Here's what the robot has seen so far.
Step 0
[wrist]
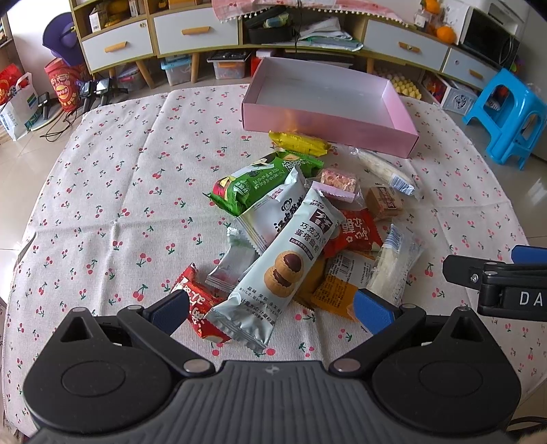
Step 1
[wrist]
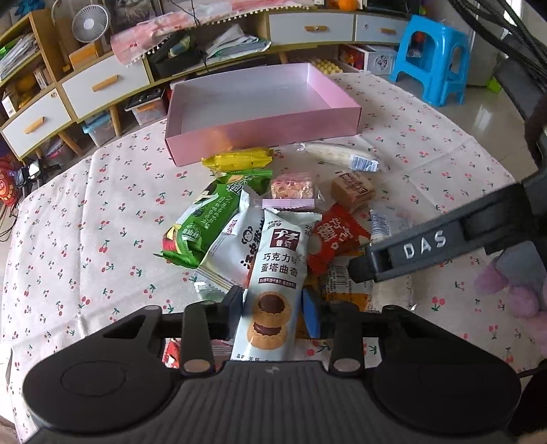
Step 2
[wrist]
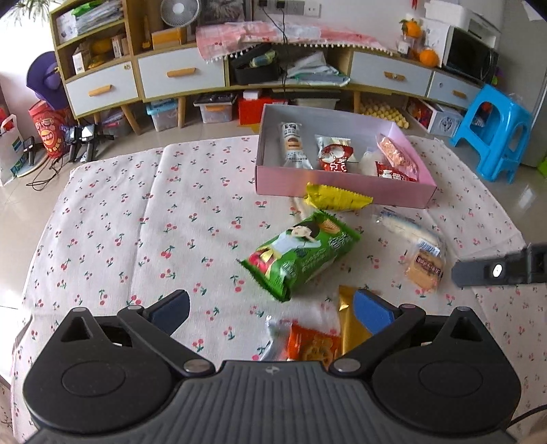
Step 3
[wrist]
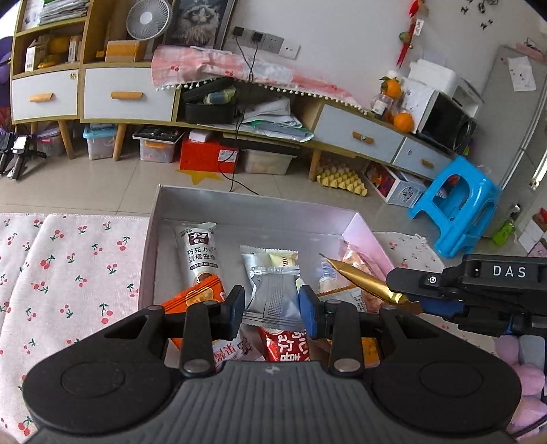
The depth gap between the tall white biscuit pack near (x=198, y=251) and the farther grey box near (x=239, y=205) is 0.069 m.
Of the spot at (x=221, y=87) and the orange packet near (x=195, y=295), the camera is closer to the orange packet near (x=195, y=295).
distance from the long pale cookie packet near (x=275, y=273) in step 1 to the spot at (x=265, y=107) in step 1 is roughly 0.315 m
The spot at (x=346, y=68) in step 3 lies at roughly 1.021 m from the camera.
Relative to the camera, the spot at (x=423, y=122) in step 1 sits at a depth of 0.334 m.
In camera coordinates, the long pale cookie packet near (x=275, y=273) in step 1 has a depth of 0.151 m.
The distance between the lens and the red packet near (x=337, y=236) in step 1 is 0.200 m.
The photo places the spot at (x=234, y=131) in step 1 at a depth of 0.279 m.
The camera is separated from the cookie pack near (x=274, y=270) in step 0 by 0.174 m.
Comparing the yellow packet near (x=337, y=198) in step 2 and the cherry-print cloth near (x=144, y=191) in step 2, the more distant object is the cherry-print cloth.
